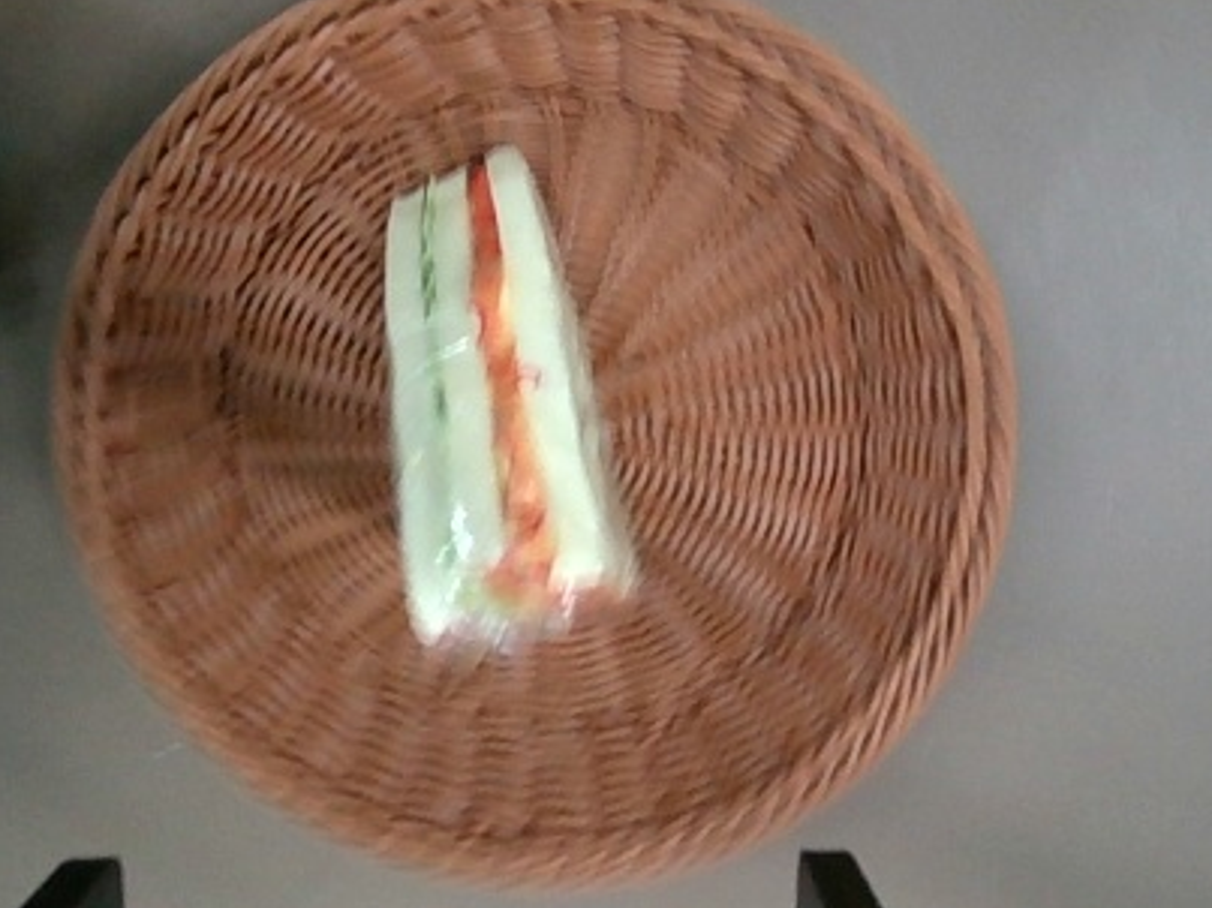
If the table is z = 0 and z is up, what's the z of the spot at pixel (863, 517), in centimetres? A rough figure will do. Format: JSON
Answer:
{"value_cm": 2}
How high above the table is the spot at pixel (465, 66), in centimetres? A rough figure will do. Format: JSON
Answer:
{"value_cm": 3}
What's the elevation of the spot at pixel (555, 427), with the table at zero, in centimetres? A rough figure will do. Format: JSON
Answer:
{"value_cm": 10}
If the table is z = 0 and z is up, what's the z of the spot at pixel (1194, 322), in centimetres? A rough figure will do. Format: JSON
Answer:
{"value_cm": 0}
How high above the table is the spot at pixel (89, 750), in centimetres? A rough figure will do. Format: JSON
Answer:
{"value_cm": 0}
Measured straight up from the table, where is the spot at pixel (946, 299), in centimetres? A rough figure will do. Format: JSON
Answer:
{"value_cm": 6}
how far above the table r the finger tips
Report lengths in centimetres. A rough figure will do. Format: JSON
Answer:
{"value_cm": 25}
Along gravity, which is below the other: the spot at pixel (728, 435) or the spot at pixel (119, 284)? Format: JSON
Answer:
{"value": "spot at pixel (728, 435)"}
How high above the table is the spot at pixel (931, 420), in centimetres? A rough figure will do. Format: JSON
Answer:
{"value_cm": 4}
